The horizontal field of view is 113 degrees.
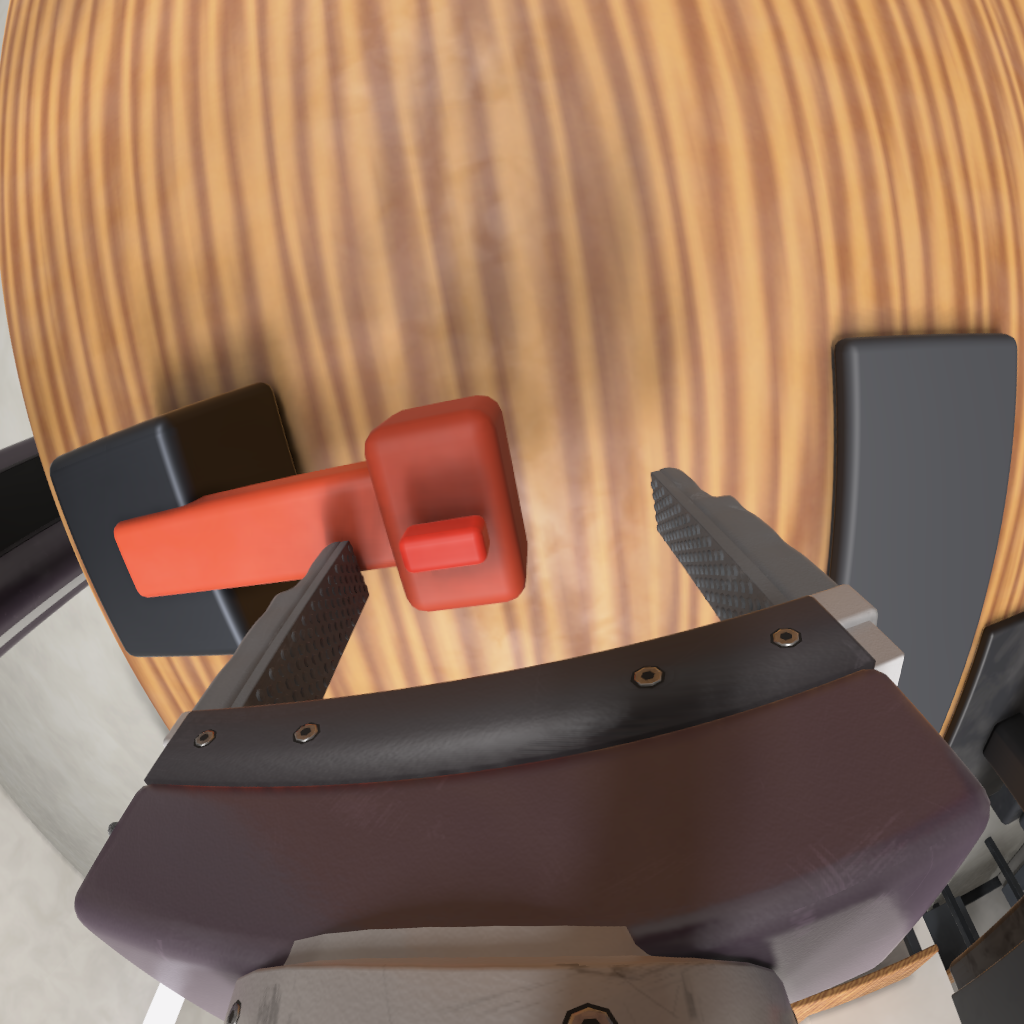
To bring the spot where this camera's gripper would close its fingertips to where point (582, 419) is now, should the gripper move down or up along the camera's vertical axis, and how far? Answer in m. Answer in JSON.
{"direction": "up", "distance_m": 0.059}

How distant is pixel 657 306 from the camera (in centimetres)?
25.1

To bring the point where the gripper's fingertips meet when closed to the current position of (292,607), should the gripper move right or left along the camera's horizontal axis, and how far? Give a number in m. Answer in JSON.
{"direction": "left", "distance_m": 0.060}

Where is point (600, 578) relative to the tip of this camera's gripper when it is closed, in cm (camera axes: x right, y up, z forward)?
(5.7, -3.2, 12.5)

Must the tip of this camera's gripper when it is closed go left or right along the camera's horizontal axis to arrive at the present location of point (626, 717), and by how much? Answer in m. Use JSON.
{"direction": "right", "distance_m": 0.017}

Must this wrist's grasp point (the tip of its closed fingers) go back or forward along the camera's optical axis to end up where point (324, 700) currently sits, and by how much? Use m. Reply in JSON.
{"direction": "back", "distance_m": 0.109}

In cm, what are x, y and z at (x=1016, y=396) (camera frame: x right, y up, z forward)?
(37.0, 8.5, 24.5)

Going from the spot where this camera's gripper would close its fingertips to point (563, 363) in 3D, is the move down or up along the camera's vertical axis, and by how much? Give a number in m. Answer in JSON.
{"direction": "up", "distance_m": 0.087}

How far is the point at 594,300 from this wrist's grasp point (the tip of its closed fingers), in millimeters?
143

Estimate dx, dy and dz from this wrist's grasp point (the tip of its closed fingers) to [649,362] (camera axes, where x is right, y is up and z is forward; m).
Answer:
(0.076, 0.088, 0.077)

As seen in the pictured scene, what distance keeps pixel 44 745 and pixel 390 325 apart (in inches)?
123.83

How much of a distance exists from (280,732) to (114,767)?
8.834ft

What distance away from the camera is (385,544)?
18.5 cm

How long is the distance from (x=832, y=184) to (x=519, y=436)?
240mm

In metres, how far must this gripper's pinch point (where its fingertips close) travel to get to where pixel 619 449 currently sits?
0.122

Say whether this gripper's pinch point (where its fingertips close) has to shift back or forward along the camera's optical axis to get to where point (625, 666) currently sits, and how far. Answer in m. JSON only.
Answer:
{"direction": "back", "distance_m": 0.116}

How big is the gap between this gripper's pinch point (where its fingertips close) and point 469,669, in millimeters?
186

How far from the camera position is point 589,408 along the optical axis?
0.273m

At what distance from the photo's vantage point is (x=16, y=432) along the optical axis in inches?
43.99

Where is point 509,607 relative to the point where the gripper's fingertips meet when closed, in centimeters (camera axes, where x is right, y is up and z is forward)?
(0.1, -5.1, 13.6)
